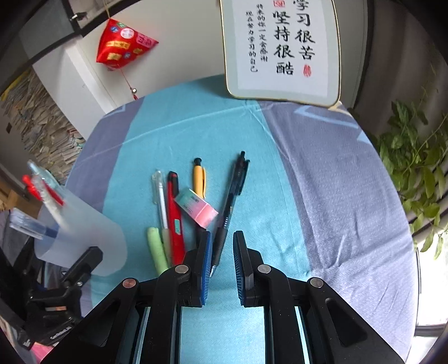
Prompt: If this photo were mirrored left-to-right, would the red pen located at (175, 212) then appear to the right of the cup?
Response: no

Prompt: Turning the picture a quarter turn counterclockwise, is the green pen located at (157, 252) then above or below the black pen located at (232, 196)?
Response: below

Prompt: In the camera image, the cup is absent from which side of the pink-and-teal eraser: right or left?
Response: right

Prompt: If the two objects were actually the same size, which would look smaller in the image, the cup or the yellow pen located at (199, 179)?
Response: the yellow pen

Prompt: Which appears later when sweeping across the photo from left to right, the black pen located at (232, 196) or the green pen located at (157, 252)?
Response: the black pen

Prompt: Sliding a ruler held flat across the picture from its bottom edge upward, which of the green pen located at (157, 252) or the yellow pen located at (199, 179) does the ruler reach first?
Response: the green pen

